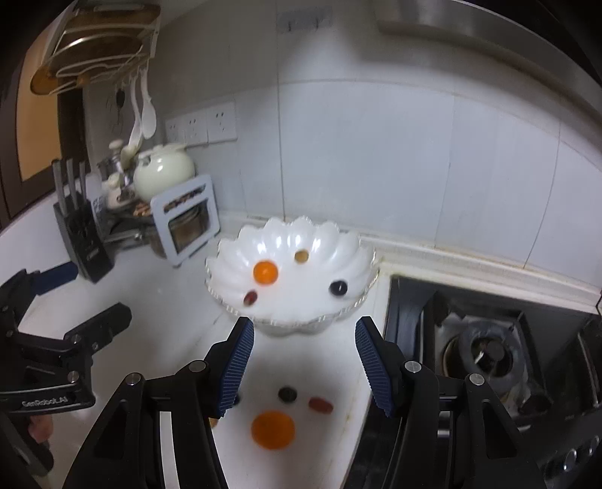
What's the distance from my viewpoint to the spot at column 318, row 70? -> I'd say 32.5cm.
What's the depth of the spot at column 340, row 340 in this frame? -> The camera is 31.8cm from the spot at column 340, row 340.
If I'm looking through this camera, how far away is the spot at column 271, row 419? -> 19.1cm from the camera.
